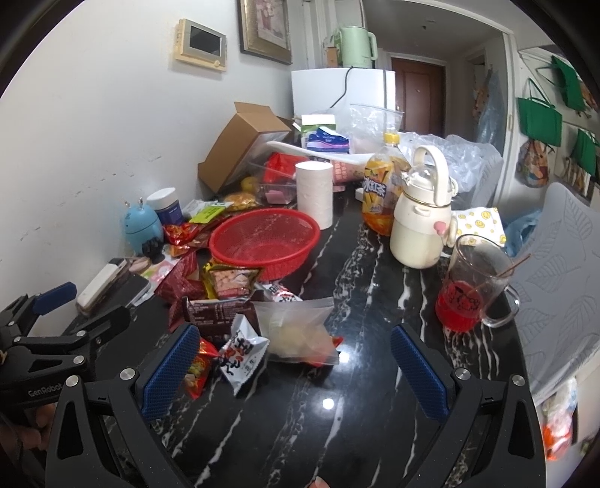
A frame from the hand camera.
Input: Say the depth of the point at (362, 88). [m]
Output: Around 0.831 m.
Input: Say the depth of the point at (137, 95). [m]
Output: Around 0.343 m.
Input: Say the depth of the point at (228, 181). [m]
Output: Around 0.626 m.
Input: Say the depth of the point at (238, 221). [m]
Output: Around 0.423 m.
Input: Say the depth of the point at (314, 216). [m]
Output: Around 0.462 m.
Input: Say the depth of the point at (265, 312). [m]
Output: Around 0.232 m.
